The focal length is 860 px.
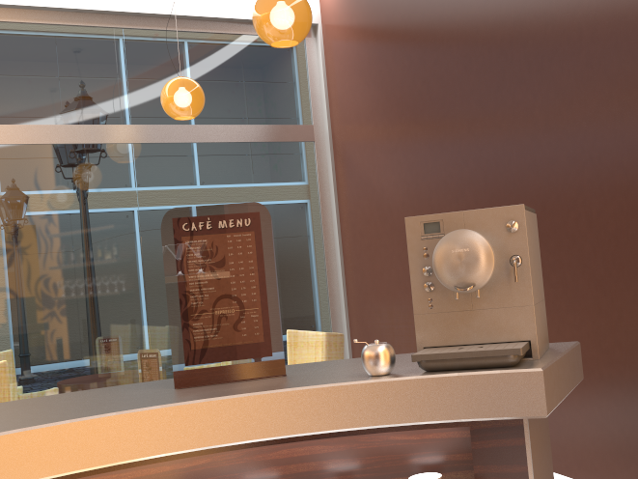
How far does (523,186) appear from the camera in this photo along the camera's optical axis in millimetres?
4889

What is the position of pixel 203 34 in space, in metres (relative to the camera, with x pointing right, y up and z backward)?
(-0.93, 1.66, -7.03)

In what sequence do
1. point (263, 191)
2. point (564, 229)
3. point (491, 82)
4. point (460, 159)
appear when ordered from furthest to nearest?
point (263, 191) → point (460, 159) → point (491, 82) → point (564, 229)

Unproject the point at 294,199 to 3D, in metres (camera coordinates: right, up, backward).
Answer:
(-0.20, 0.34, -7.25)

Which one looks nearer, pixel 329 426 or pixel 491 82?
pixel 329 426

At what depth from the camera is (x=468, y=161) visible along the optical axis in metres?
5.46

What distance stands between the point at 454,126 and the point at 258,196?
82.1 inches

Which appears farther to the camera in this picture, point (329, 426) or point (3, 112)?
point (3, 112)

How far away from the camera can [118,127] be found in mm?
6671

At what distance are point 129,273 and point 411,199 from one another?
223 cm

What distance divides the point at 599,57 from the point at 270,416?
3017mm

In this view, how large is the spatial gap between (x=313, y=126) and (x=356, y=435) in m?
5.72

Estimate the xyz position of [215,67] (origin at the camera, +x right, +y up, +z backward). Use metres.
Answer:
(-0.84, 1.40, -7.05)

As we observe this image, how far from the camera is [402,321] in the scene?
6431 millimetres

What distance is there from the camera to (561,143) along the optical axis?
14.7 ft

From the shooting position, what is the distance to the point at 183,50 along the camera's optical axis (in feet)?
22.8

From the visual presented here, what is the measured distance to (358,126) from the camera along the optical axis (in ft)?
22.6

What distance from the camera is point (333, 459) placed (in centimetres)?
194

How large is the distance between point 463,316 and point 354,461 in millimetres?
415

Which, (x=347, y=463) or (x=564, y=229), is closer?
(x=347, y=463)

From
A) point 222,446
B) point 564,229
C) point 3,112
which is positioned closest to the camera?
point 222,446

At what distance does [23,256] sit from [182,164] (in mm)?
1388

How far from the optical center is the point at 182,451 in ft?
5.60
